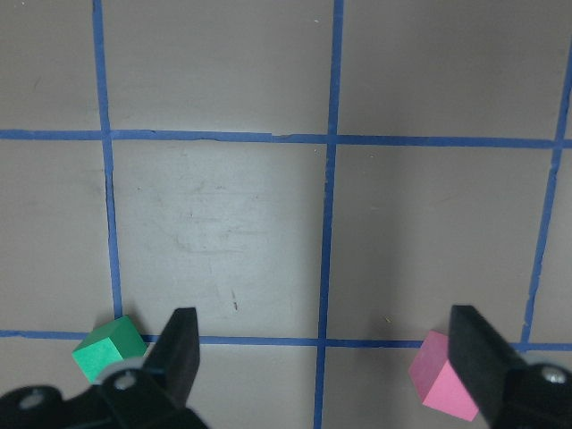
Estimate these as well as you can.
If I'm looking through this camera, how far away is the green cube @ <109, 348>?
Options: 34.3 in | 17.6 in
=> 17.6 in
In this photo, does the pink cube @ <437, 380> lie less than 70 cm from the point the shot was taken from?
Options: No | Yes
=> Yes
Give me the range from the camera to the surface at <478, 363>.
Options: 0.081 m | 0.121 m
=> 0.121 m
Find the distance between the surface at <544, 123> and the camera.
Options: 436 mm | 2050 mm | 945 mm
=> 436 mm
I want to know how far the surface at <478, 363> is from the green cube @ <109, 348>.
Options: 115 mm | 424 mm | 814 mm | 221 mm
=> 424 mm
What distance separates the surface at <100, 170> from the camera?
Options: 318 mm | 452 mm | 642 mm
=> 452 mm
